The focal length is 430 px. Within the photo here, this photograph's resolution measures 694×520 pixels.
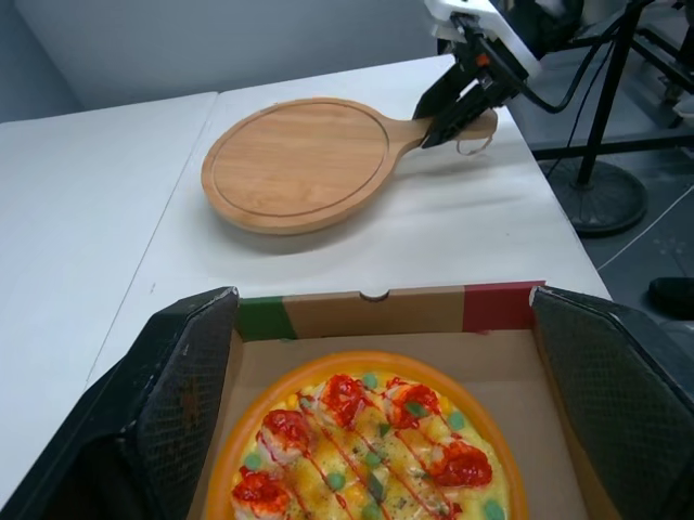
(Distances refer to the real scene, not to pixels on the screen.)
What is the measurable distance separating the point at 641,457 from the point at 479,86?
0.33m

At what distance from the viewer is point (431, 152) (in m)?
0.45

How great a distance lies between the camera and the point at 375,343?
1.006 feet

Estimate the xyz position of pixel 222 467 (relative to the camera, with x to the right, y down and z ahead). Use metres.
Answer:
(-0.070, 0.116, 0.243)

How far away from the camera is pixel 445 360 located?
290 millimetres

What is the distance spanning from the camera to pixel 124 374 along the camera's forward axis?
2.47 inches

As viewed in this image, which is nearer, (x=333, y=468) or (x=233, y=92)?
(x=333, y=468)

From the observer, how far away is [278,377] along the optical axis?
0.30 meters

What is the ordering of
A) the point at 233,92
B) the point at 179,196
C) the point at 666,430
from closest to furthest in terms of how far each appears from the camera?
the point at 666,430, the point at 179,196, the point at 233,92

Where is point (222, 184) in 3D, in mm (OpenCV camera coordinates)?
(-119, -75, 409)

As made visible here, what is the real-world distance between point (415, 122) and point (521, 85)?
11.5 centimetres

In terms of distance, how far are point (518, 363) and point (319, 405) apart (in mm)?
132

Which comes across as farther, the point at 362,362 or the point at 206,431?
the point at 362,362

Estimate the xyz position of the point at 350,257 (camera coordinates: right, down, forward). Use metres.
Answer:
(0.003, -0.005, 0.364)

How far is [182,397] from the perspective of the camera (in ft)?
0.22

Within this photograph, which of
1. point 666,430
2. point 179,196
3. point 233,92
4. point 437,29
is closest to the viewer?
point 666,430

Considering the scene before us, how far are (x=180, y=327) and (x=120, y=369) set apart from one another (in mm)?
11

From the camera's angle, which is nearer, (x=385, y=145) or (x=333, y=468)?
(x=333, y=468)

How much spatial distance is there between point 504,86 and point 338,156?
0.521 feet

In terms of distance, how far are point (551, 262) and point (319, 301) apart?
18.6cm

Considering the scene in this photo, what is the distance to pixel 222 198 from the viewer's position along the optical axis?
39.3 cm

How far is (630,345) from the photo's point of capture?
0.07m

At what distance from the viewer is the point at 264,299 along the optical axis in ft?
0.97
